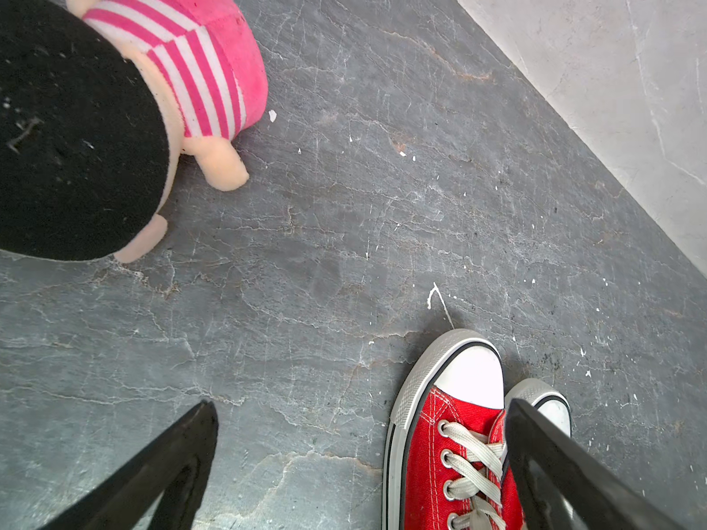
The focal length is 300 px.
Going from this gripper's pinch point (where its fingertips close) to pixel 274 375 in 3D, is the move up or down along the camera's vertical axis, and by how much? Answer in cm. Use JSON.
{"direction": "down", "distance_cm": 2.4}

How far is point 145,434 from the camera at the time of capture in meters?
0.17

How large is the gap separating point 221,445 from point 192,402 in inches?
1.21

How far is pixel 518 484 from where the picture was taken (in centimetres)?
8.9

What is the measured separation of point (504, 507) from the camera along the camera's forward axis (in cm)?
20.0

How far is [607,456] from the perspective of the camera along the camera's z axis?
350mm

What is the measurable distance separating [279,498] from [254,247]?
156 millimetres

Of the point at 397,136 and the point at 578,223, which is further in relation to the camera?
the point at 578,223

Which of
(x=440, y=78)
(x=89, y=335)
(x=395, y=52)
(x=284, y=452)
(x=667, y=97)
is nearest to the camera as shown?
(x=89, y=335)

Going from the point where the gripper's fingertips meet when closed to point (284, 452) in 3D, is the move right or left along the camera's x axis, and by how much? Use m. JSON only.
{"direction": "left", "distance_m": 0.048}

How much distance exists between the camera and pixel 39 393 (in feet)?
0.52

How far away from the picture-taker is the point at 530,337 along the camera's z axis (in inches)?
12.97

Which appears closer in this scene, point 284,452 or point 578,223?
point 284,452

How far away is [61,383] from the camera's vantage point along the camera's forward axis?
163mm

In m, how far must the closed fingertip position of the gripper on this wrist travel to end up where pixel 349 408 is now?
0.14

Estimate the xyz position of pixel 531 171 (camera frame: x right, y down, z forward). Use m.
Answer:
(0.243, -0.120, 0.394)

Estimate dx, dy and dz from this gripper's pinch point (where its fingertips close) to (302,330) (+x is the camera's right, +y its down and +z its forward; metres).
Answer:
(-0.040, -0.002, 0.125)

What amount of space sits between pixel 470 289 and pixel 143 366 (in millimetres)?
276

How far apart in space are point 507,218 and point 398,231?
0.16 meters

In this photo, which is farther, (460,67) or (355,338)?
(460,67)

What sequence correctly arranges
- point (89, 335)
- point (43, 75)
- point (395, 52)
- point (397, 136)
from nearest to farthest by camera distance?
1. point (43, 75)
2. point (89, 335)
3. point (397, 136)
4. point (395, 52)

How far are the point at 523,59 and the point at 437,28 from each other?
0.600 ft

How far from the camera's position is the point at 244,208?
22.0 centimetres

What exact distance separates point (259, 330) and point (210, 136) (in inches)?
4.78

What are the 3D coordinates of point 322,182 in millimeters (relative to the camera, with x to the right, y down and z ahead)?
(-26, -67, 252)

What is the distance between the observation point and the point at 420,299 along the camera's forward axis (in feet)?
0.90

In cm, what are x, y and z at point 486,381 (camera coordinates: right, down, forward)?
(10.4, 8.4, 23.2)
